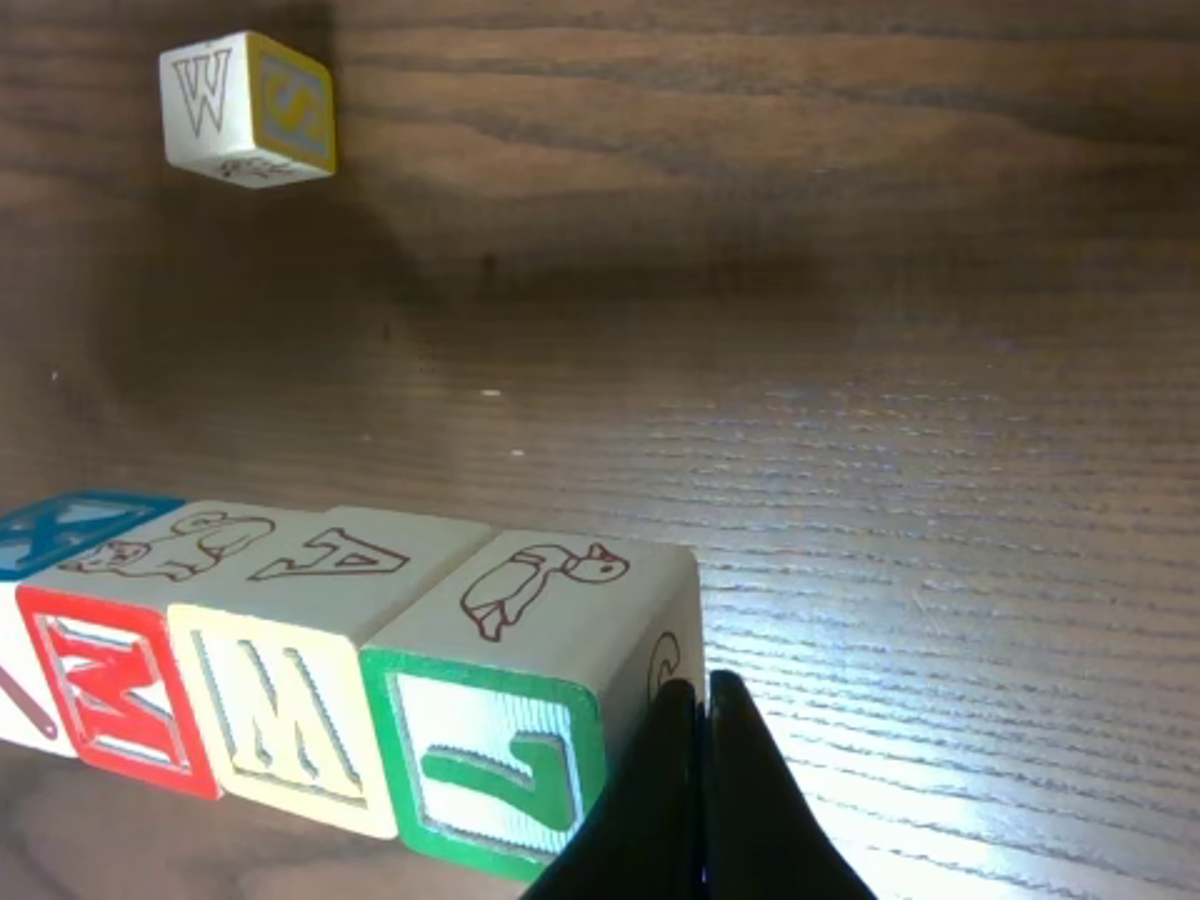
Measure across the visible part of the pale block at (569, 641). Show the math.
True size ≈ 4.6 cm
Edges: (395, 816), (665, 545)
Apparent size = √((665 − 395)² + (816 − 545)²) = 383 px
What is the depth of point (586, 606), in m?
0.10
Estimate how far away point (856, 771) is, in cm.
19.3
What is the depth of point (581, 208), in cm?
20.7
